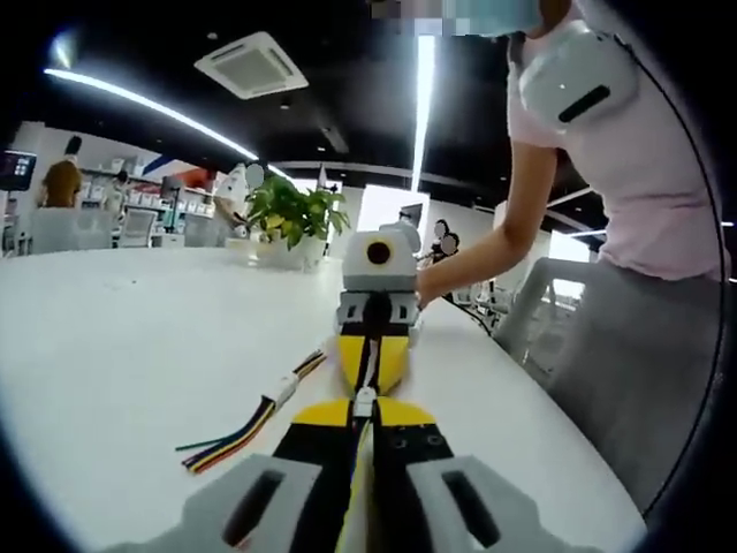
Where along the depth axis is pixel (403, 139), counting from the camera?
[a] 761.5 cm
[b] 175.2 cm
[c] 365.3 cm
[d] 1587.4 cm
c

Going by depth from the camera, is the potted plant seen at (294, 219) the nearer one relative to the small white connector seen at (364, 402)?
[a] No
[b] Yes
a

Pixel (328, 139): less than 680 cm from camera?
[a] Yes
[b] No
a

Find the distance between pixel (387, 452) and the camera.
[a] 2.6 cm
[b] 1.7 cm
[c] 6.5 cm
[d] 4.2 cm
c

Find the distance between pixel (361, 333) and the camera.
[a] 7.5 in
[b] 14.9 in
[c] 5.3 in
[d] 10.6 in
a

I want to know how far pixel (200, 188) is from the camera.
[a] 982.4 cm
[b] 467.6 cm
b

